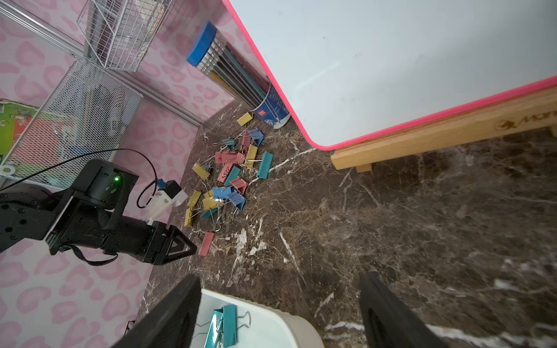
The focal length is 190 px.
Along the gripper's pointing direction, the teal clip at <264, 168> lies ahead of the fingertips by thirty centimetres.
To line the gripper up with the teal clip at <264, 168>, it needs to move three centimetres left.
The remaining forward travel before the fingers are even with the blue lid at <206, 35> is twenty-eight centimetres.
